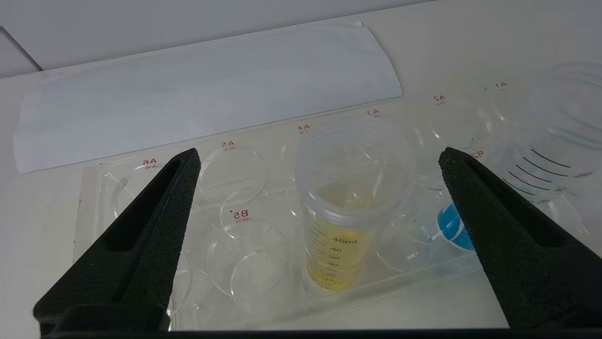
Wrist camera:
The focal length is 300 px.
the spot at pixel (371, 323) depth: 0.169 meters
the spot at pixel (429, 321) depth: 0.169 meters
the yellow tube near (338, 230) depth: 0.083 meters
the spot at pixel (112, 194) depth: 0.211 meters
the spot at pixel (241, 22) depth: 0.291 meters
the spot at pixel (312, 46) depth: 0.283 meters
